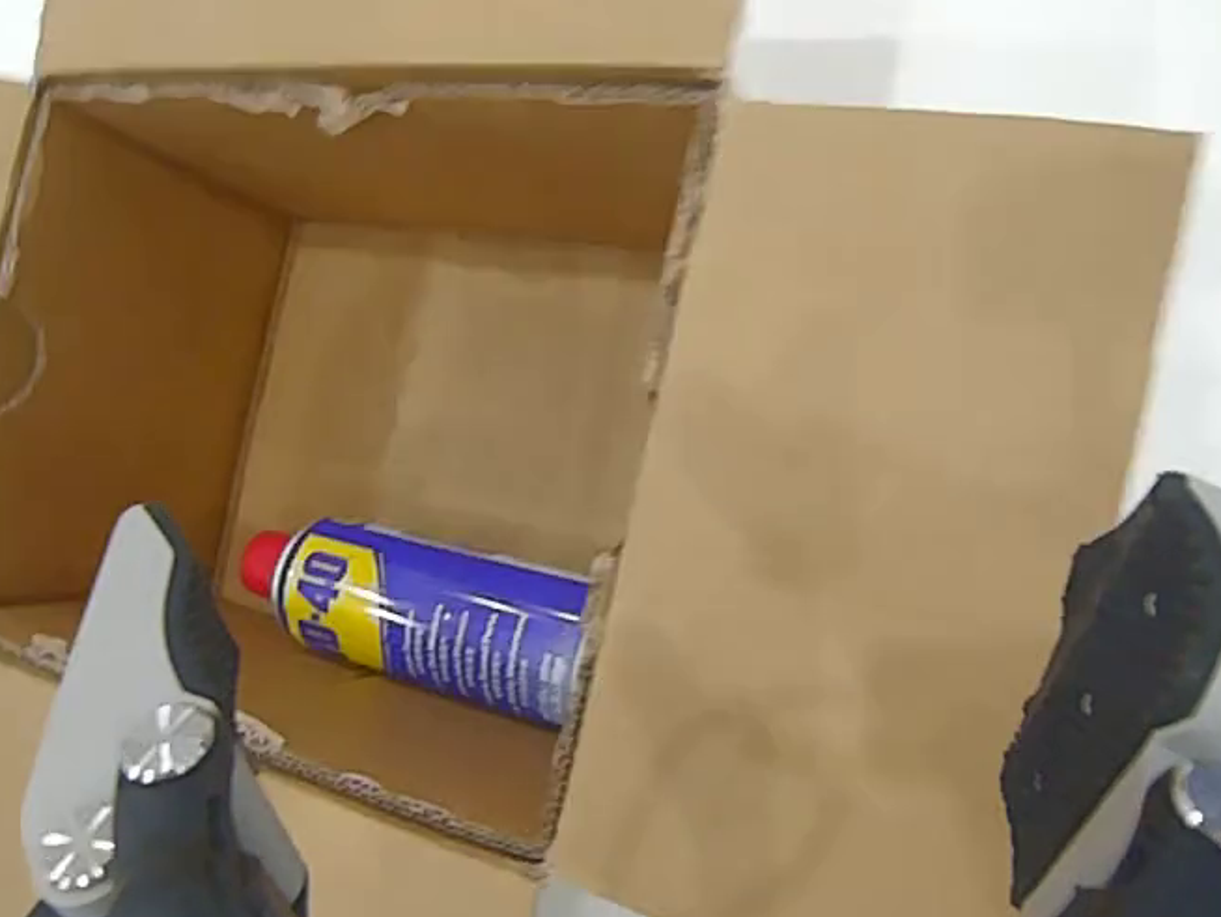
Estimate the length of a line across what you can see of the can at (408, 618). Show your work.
True size: about 6.0 cm
Opposite edges: (394, 679), (427, 543)
Size in the image = sqrt((427 - 394)^2 + (679 - 543)^2) = 140 px
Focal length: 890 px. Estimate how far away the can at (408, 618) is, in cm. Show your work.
Distance from the camera = focal length * true size / size in the image = 890 * 6.0 / 140 = 38.1 cm
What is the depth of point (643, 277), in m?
0.423
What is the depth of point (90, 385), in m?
0.409
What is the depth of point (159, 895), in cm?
7.3
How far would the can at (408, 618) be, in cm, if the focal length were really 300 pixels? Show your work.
Distance from the camera = focal length * true size / size in the image = 300 * 6.0 / 140 = 12.9 cm
